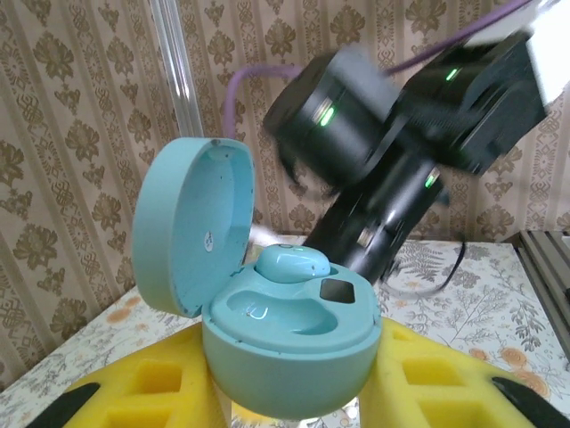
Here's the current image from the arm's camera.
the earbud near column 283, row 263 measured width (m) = 0.01
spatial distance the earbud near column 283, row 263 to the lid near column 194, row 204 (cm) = 3
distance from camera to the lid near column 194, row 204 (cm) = 8
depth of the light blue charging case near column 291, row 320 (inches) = 3
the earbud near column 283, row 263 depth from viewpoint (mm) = 90
